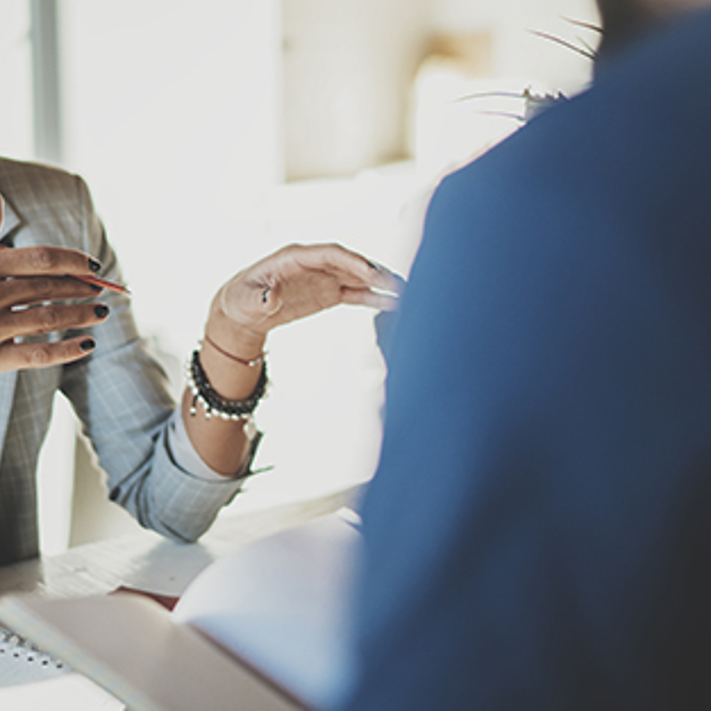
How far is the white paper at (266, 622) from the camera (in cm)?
68.0
